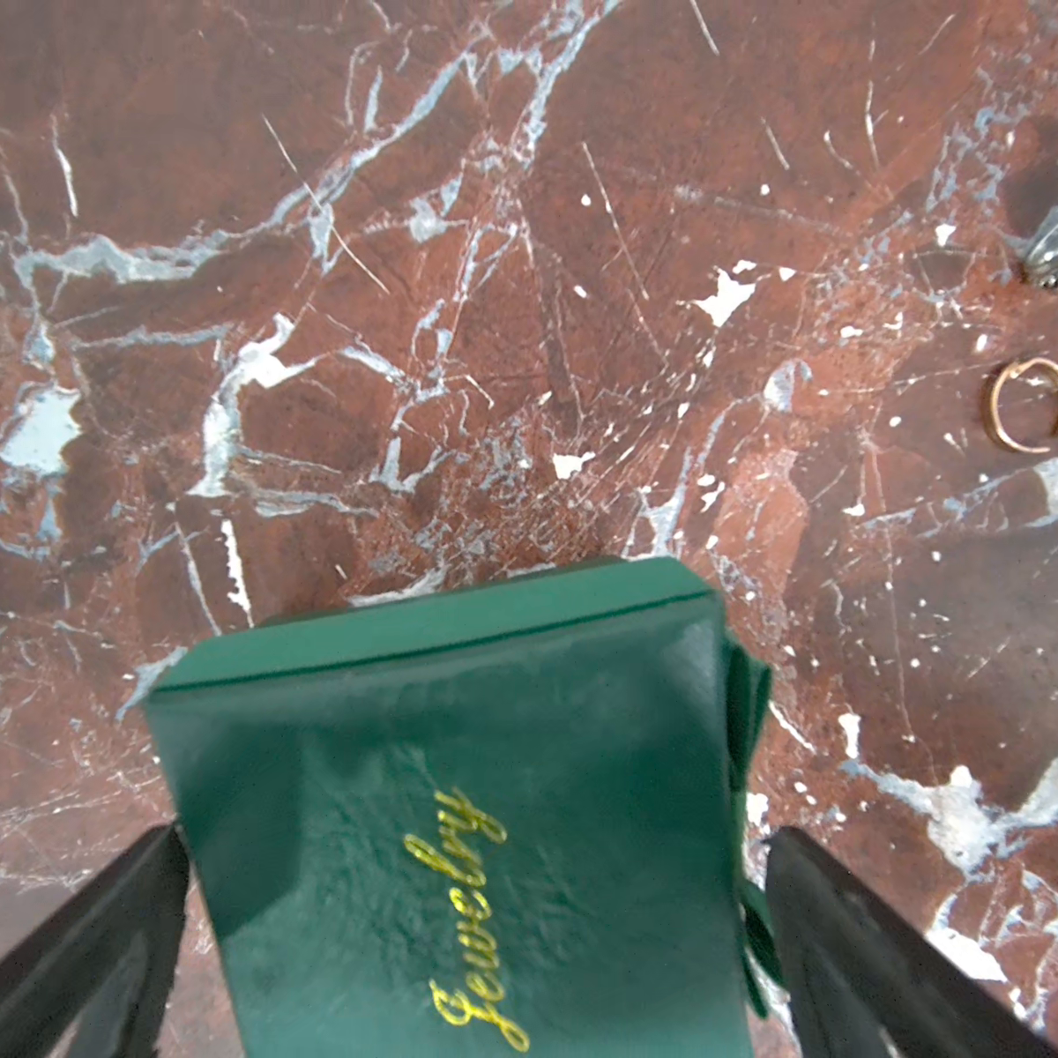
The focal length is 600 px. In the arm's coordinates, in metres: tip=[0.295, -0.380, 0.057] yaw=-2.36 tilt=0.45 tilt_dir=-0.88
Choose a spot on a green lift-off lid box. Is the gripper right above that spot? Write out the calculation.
Green lift-off lid box: at (463, 778)
Spot straight below the gripper: (482, 862)
Offset right in the image: about -0.003 m
Offset up in the image: about 0.017 m
Image right, in the arm's axes = (cos(yaw), sin(yaw)) = (cos(-2.36), sin(-2.36)) = (-0.710, -0.704)
Image up, in the arm's axes = (-sin(yaw), cos(yaw)) = (0.704, -0.710)
Move = offset right * image right + offset up * image up = -0.003 * (-0.710, -0.704) + 0.017 * (0.704, -0.710) = (0.014, -0.010) m
New position = tip + move = (0.295, -0.380) + (0.014, -0.010) = (0.309, -0.390) m
Length of the move = sqrt(0.014^2 + (-0.010)^2) = 0.017 m
Lined up (within 0.02 m)? 0.017 < 0.02, so yes
